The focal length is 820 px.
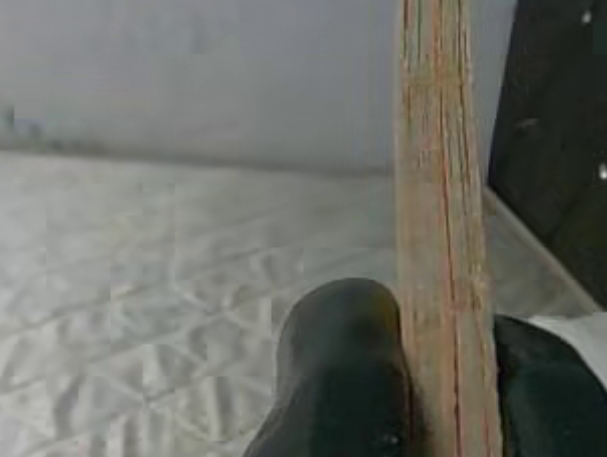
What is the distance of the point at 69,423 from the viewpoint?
2.468 ft

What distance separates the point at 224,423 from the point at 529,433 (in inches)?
28.67

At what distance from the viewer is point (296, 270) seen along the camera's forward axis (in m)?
1.094

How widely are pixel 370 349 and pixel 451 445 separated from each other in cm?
1.3

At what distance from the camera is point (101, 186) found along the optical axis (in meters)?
1.325

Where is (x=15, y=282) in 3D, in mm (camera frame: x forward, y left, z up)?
(996, 339, -66)

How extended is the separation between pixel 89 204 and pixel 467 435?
4.020 ft

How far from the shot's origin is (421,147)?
0.335 ft

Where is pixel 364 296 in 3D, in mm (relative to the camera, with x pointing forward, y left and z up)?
(97, -7, -8)

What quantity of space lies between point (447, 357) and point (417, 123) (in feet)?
0.124

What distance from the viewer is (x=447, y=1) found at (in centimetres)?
11.4

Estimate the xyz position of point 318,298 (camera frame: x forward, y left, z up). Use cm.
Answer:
(10.2, -0.2, -0.9)

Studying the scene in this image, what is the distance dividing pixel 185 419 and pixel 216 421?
0.028m

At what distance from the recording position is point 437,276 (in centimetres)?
8.5

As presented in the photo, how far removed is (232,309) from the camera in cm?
98.2

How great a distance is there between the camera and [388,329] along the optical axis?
0.089 m

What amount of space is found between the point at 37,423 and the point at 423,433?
2.416ft

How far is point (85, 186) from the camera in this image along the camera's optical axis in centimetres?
132.0
